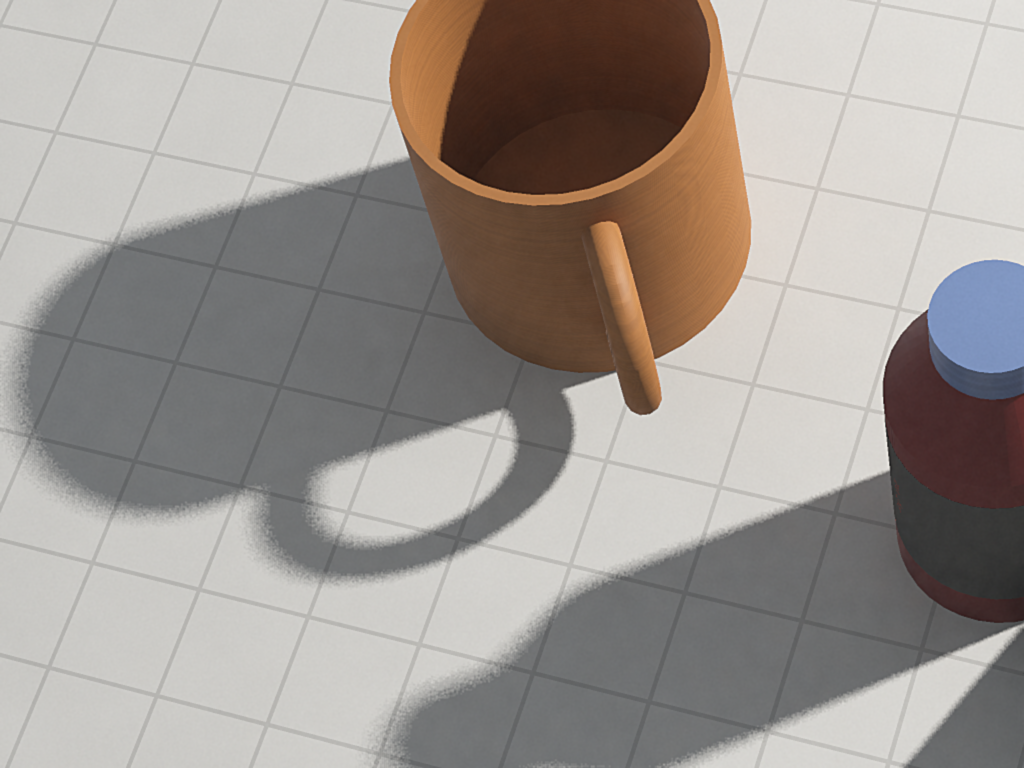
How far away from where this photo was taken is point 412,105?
0.84 metres

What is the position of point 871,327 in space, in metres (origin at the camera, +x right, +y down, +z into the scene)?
(0.098, -0.015, 0.866)

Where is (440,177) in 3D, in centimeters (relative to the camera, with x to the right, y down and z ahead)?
(-1.8, -5.2, 80.6)

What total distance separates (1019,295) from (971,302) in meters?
0.01

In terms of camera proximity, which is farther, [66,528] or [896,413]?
[66,528]

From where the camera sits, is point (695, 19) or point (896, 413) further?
point (695, 19)

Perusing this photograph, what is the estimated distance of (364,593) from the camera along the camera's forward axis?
85.1cm

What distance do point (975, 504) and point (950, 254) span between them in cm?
13.0

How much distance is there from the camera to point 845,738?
81.0 centimetres

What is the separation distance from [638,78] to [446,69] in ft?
0.20

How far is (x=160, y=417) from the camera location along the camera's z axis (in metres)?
0.89

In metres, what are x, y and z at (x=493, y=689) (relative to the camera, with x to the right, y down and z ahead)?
(-0.005, 0.080, 0.832)

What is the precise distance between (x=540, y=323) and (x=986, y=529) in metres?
0.14

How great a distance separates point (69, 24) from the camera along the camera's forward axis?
0.96m

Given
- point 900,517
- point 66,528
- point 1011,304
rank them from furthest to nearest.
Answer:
1. point 66,528
2. point 900,517
3. point 1011,304

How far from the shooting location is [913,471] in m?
0.77

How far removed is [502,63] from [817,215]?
9.7 centimetres

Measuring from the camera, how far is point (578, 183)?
897 mm

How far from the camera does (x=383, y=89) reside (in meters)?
0.93

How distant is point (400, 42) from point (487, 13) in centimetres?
3.9

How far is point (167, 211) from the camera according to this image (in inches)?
36.15

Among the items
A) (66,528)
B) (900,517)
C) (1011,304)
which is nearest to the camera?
(1011,304)

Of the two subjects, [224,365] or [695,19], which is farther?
[224,365]
